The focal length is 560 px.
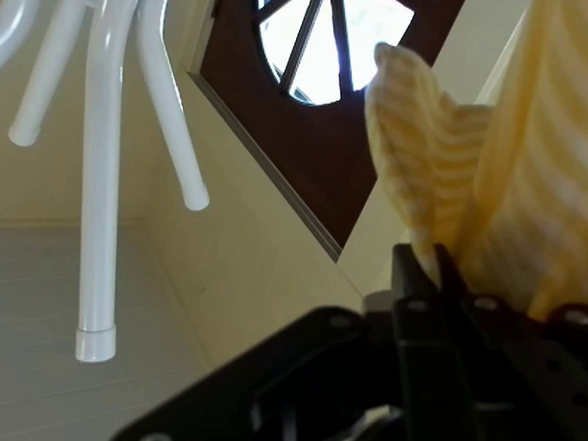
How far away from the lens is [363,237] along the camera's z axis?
106.9 cm

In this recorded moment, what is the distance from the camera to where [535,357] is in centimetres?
9.7

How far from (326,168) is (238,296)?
1.363 feet

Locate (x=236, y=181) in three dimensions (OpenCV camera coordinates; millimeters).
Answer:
(-149, -103, 1453)

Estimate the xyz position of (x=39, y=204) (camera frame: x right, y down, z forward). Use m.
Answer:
(-0.721, -0.046, 1.621)

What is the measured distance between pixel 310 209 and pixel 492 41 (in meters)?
0.600

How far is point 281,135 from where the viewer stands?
4.619ft

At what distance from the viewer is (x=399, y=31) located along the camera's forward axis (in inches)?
41.79

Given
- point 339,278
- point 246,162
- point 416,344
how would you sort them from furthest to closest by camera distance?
point 246,162 → point 339,278 → point 416,344

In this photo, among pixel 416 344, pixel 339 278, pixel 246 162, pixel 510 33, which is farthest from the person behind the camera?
pixel 246 162

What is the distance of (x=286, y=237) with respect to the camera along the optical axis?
1281 millimetres

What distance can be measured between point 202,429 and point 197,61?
169.7cm

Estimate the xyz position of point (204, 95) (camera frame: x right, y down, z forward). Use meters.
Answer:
(-0.250, -0.351, 1.567)

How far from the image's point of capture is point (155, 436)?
0.089 m

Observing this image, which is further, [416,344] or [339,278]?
[339,278]

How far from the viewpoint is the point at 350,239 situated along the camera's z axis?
3.627ft

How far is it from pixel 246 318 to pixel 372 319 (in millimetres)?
1300

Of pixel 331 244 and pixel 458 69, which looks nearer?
pixel 458 69

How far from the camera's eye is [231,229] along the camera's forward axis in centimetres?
146.9

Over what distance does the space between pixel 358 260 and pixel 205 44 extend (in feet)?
3.008

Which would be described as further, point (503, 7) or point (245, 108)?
point (245, 108)

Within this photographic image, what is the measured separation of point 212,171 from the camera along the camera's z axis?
5.083ft

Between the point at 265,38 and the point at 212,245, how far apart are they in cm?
57.1
